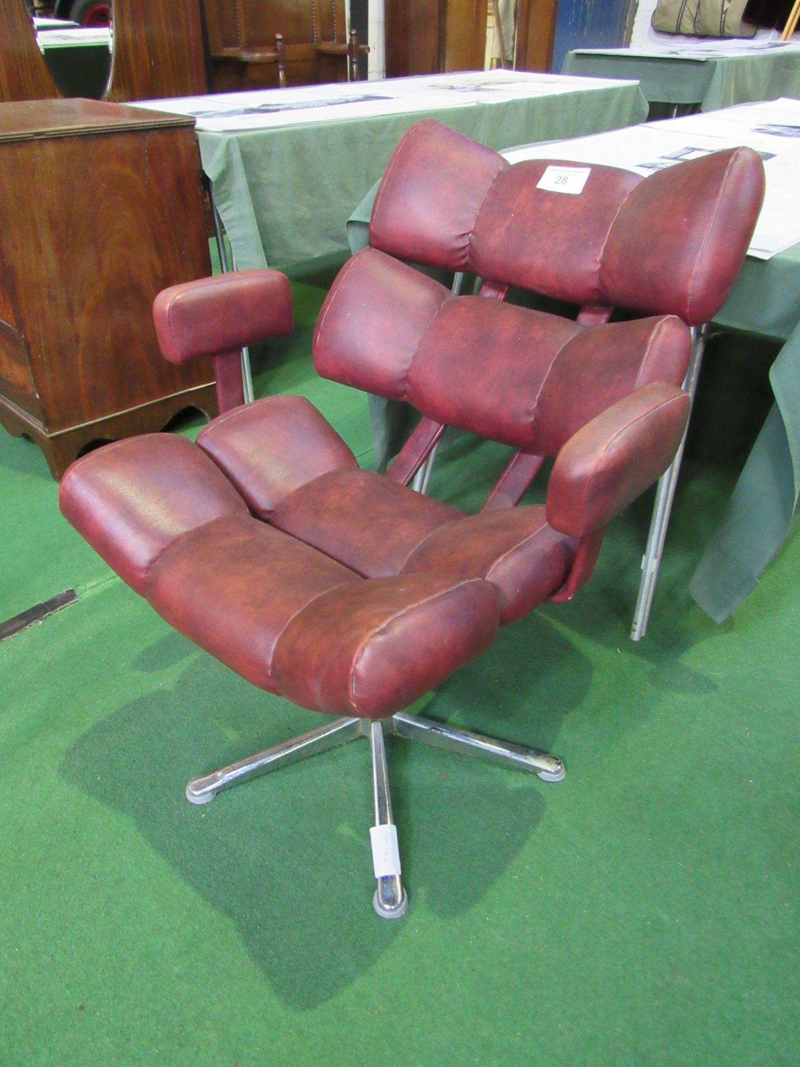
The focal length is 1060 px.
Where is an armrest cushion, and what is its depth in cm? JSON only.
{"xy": [615, 458], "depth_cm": 113.0}
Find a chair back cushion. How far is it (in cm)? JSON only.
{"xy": [578, 230], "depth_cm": 147.4}
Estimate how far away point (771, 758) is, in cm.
159.0
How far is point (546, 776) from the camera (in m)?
1.541
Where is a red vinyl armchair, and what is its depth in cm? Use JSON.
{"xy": [369, 537], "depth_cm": 143.0}
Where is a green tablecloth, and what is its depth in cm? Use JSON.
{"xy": [354, 155], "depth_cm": 243.8}
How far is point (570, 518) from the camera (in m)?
1.149
